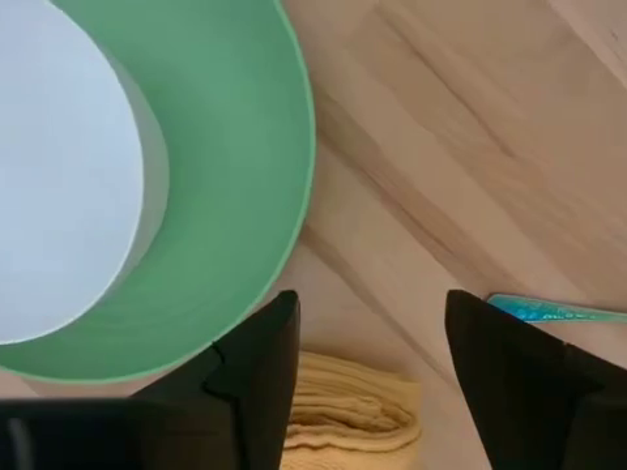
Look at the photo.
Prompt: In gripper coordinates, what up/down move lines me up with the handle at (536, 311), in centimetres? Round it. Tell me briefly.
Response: It's 7 cm down in the gripper's frame.

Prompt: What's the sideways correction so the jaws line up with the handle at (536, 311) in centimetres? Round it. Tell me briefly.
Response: 10 cm to the right, approximately.

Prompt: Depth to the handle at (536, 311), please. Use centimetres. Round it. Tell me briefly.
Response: Estimated at 24 cm.

